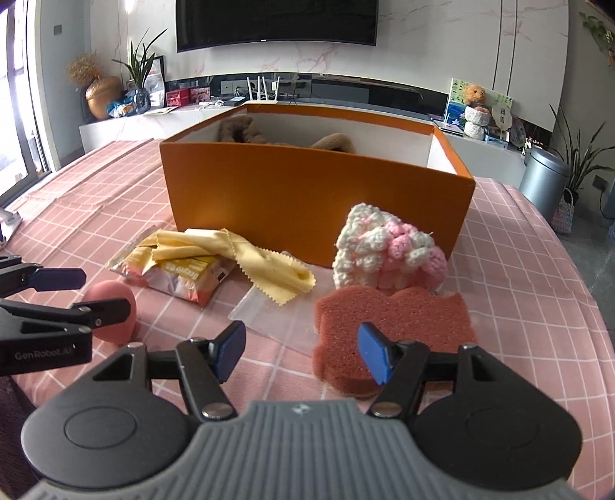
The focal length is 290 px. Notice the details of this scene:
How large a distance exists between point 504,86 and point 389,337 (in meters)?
1.740

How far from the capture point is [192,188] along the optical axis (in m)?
0.269

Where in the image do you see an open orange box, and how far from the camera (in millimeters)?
(315,200), 244 millimeters

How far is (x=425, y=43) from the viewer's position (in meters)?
1.116

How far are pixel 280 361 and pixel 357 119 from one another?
34.1cm

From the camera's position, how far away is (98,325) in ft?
0.489

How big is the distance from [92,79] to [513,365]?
2738 millimetres

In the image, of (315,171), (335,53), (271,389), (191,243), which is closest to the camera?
(271,389)

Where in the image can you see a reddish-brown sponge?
[392,330]

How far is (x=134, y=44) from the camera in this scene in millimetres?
1382

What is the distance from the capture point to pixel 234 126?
349 mm

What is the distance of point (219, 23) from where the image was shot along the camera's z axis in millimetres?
1193

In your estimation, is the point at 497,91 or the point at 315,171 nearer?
the point at 315,171

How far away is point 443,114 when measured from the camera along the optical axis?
4.497 ft

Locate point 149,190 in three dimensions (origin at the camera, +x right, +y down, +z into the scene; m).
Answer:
(-0.256, -0.113, 0.418)

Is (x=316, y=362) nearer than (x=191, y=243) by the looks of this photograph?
Yes

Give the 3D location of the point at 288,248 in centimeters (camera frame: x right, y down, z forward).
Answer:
(-1.7, -1.0, 28.6)

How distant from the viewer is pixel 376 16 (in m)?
1.023

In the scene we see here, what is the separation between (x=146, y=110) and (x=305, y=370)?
2.088 meters
